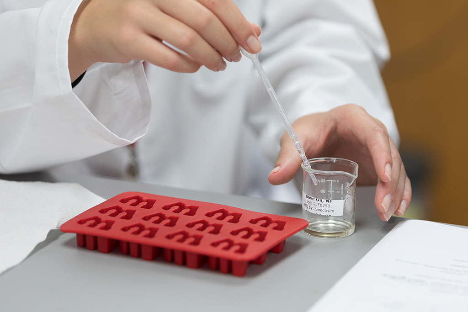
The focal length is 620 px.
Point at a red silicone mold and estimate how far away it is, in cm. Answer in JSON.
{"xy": [182, 231], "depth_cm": 42.9}
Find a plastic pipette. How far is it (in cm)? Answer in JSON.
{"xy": [280, 110], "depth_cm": 50.8}
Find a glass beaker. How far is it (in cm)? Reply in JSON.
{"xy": [329, 197], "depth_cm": 48.6}
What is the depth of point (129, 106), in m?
0.566
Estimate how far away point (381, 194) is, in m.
0.484
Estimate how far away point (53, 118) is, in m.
0.511
